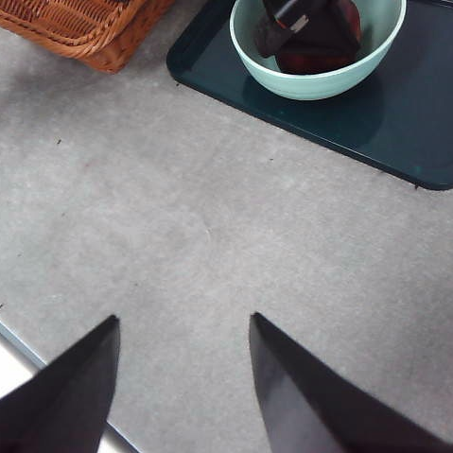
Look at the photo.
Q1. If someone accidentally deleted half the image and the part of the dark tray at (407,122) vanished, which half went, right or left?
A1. right

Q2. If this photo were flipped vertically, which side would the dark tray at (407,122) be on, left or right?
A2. right

